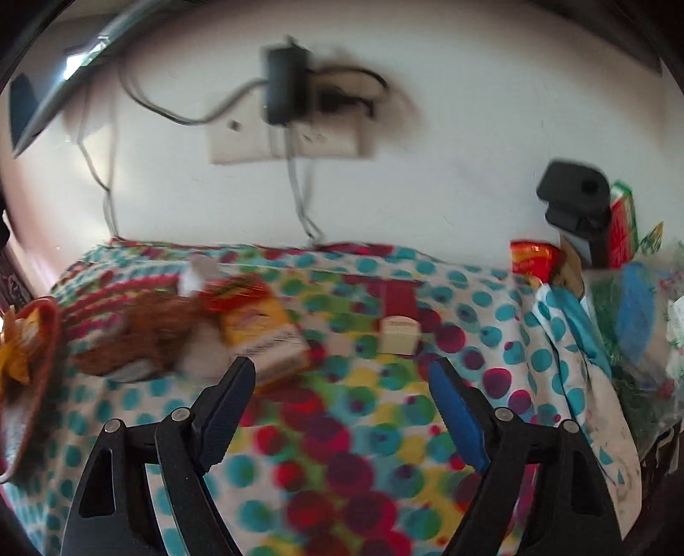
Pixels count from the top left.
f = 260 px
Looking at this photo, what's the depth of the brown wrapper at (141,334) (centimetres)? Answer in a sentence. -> The distance from the camera to the brown wrapper at (141,334) is 13.7 cm.
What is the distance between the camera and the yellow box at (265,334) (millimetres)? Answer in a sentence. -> In camera coordinates, the yellow box at (265,334) has a depth of 188 mm.
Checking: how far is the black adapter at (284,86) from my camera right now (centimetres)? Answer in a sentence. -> The distance between the lens and the black adapter at (284,86) is 15.3 cm.
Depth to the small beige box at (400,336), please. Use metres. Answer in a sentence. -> The small beige box at (400,336) has a depth from the camera of 0.192 m.
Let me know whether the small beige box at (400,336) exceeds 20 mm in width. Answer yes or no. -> Yes.
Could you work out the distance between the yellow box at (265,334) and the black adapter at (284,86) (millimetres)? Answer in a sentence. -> The straight-line distance between the yellow box at (265,334) and the black adapter at (284,86) is 191 mm.
